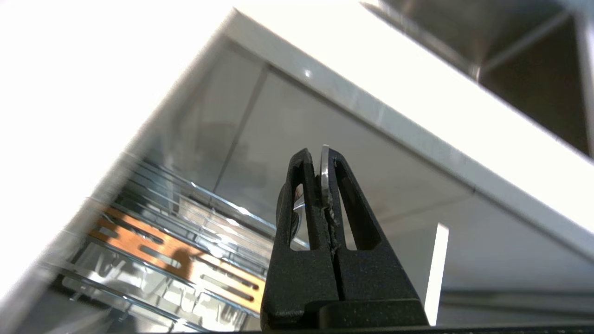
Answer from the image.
- Work out how far the point at 151,122 is from the camera's viewpoint.
- 24.0 cm
- Tell me the distance from the camera to the point at 78,206.
- 19.7 cm
- In this picture, how far from the camera is the point at 98,181?
- 20.7 cm
